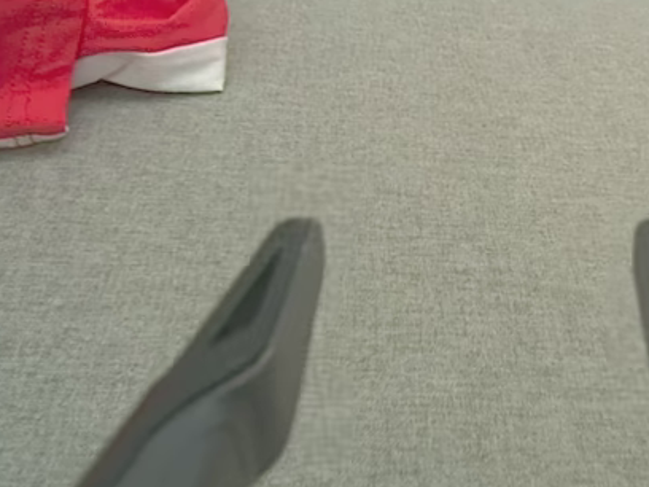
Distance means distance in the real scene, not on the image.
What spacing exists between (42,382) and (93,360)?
0.013 meters

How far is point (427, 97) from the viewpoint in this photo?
0.311m

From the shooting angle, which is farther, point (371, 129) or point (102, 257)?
point (371, 129)

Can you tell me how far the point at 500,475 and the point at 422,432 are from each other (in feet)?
0.074

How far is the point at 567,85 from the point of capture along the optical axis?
0.324m

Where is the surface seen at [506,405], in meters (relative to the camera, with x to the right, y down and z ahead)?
(0.049, 0.044, 0.208)

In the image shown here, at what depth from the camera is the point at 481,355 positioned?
219 millimetres

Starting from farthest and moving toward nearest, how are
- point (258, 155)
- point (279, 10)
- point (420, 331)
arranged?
point (279, 10) > point (258, 155) > point (420, 331)

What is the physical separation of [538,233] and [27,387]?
156 mm

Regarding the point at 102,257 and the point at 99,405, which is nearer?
the point at 99,405

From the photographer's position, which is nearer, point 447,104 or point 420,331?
point 420,331

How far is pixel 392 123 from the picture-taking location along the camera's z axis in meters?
0.296

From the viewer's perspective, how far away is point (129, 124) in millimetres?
290

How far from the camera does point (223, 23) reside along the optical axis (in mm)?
309

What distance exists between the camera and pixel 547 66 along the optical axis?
0.336 m

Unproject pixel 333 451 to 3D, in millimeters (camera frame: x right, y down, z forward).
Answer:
(3, 52, 200)

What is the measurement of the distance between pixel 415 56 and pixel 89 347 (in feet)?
0.618

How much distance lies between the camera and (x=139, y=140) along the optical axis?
0.283 meters

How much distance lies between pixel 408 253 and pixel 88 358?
96 millimetres

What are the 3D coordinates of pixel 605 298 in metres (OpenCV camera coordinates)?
(0.088, 0.017, 0.236)

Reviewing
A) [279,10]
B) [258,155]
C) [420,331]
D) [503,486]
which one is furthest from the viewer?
[279,10]

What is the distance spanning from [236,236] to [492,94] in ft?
0.427

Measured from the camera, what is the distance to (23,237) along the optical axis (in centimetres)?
24.9
